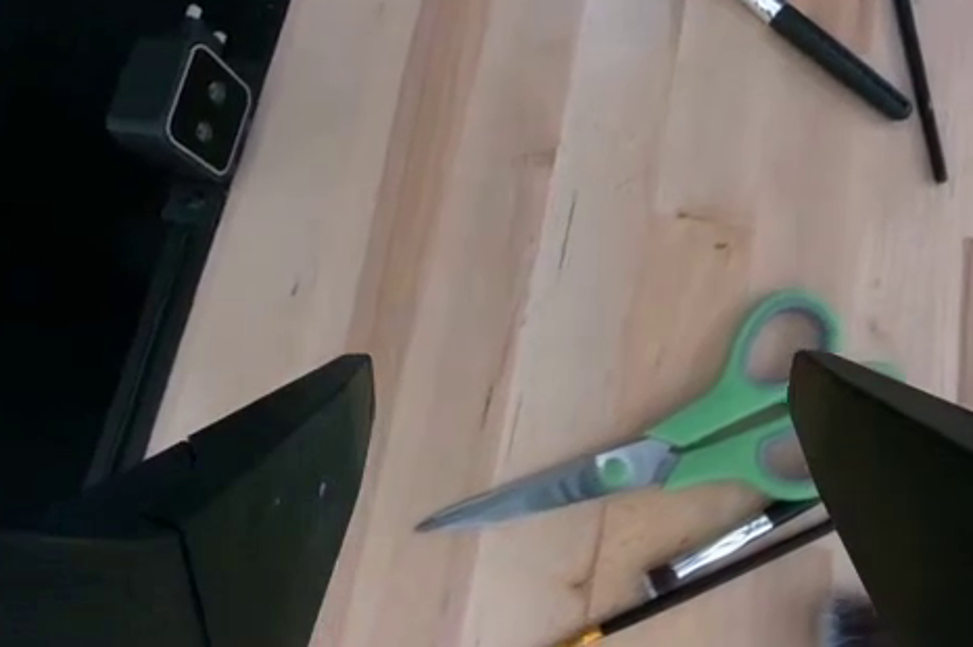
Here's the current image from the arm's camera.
Gripper direction (vertical, image) to get away from the green scissors seen at 679,458: up.
The displacement taking the green scissors seen at 679,458 to the brush seen at 811,38, expressed in the camera's left/right, up/down and forward/back, is 6.8 cm to the right, 17.4 cm up and 4.3 cm forward.
